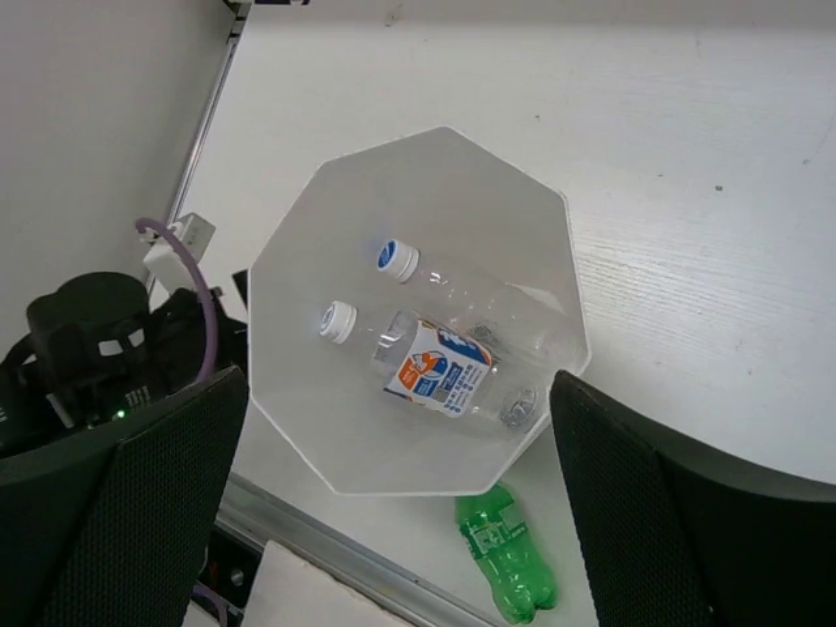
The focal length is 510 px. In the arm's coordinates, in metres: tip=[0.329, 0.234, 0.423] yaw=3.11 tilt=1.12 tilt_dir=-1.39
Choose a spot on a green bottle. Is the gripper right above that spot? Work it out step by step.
Green bottle: at (491, 523)
Where the gripper would land: (574, 408)
Gap right in the image ≈ -0.075 m
Gap up in the image ≈ -0.107 m
Image right, in the arm's axes = (cos(yaw), sin(yaw)) = (cos(3.11), sin(3.11)) = (-1.000, 0.032)
Image up, in the arm's axes = (-sin(yaw), cos(yaw)) = (-0.032, -1.000)
Move = gap right * image right + gap up * image up = -0.075 * (-1.000, 0.032) + (-0.107) * (-0.032, -1.000) = (0.078, 0.105) m
Target = tip + move = (0.329, 0.234) + (0.078, 0.105) = (0.407, 0.339) m
Distance to move = sqrt(0.078^2 + 0.105^2) = 0.131 m
Lined up (within 0.02 m)? 0.131 >= 0.02, so no
